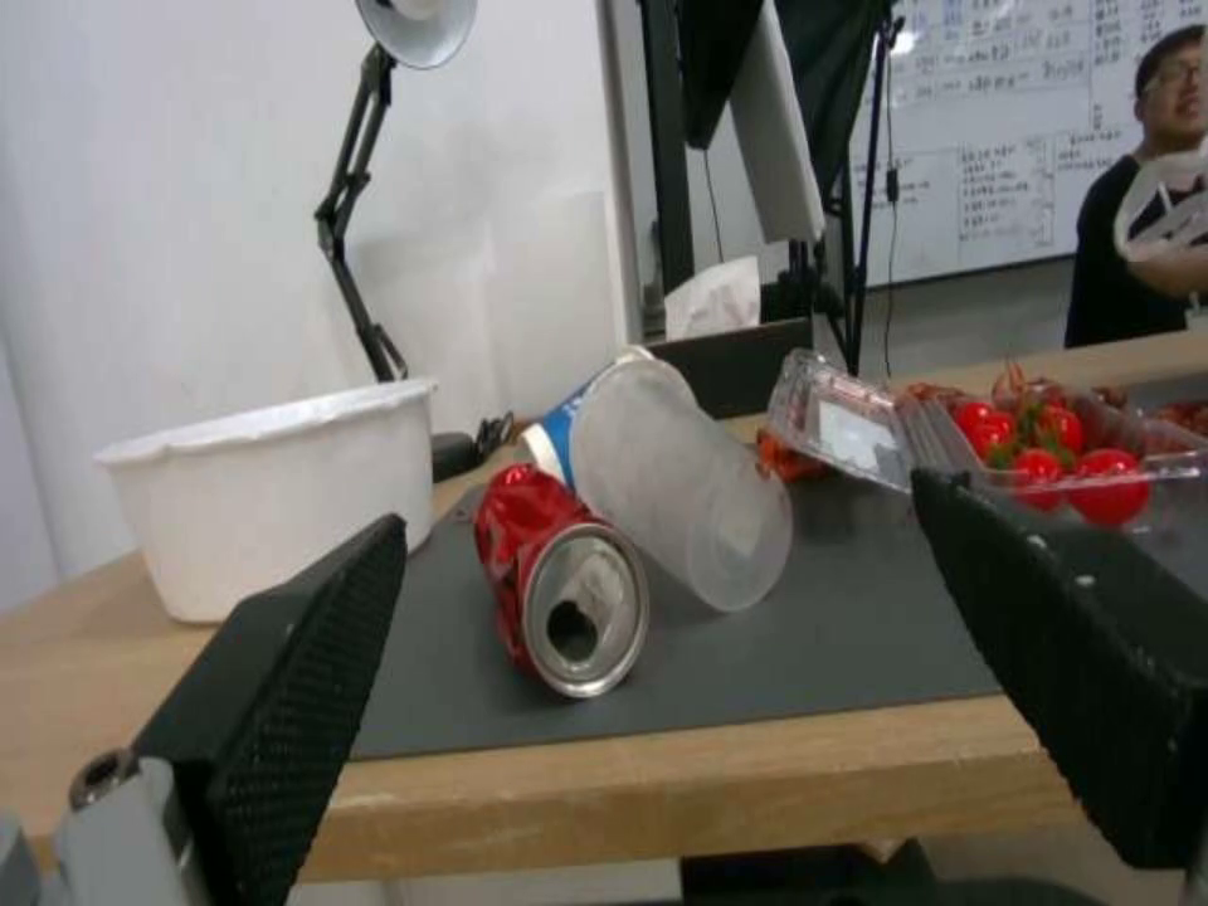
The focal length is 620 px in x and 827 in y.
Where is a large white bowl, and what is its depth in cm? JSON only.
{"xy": [237, 501], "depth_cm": 36.0}
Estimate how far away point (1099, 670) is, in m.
0.075
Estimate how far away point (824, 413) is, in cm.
42.1
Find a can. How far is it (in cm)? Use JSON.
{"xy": [568, 576], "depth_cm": 24.5}
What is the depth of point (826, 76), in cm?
128.7
